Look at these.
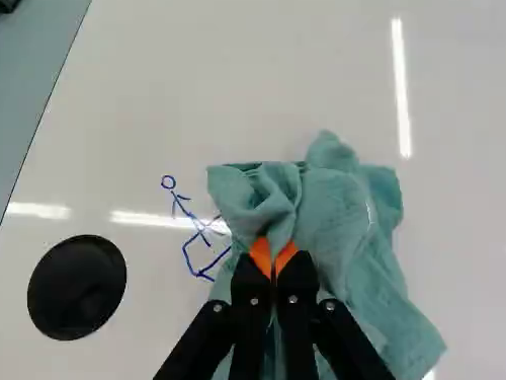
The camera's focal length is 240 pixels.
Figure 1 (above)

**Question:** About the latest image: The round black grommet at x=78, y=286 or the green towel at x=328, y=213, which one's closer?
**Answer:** the green towel

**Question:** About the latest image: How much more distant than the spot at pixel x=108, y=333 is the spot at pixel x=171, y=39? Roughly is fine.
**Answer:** 12 cm

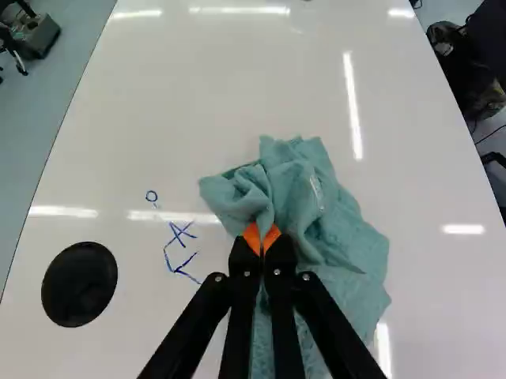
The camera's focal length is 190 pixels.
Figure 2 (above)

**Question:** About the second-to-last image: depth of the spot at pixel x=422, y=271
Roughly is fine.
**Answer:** 20 cm

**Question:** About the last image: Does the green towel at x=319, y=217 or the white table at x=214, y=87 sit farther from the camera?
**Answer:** the white table

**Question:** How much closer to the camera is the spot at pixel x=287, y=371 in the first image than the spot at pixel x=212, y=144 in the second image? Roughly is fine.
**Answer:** 17 cm

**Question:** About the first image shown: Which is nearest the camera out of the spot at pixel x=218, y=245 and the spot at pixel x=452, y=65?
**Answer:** the spot at pixel x=218, y=245

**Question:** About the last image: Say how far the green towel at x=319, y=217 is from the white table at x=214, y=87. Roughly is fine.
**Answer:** 25 cm

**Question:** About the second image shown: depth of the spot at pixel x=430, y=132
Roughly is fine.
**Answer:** 26 cm

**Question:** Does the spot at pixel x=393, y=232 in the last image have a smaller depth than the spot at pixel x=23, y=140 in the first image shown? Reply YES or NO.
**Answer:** YES

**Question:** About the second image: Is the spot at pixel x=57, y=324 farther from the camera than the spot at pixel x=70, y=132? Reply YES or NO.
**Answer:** NO

